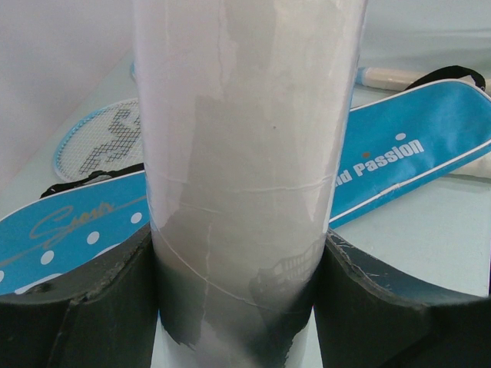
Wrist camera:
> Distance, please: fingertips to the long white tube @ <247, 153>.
~7.8 cm
